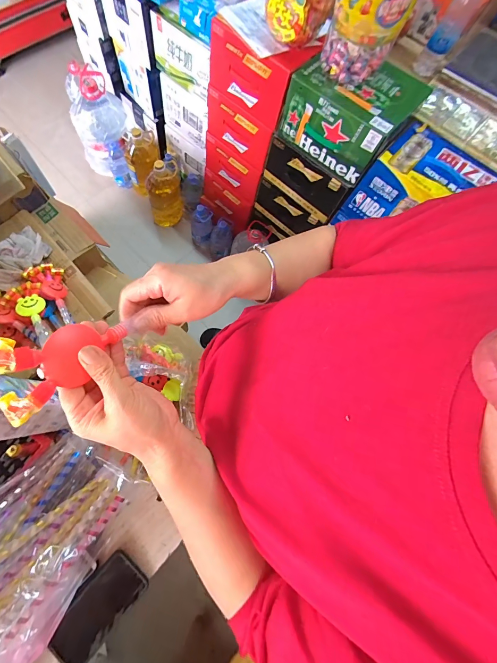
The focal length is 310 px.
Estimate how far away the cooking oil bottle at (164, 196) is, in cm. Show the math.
Edges: (160, 159), (169, 227)
Physical size ≈ 32.2 cm
Apparent size = √((169 - 160)² + (227 - 159)²) = 69 px
Depth = focal length · physical size / apparent size = 310 · 32.2 / 69 = 144.7 cm
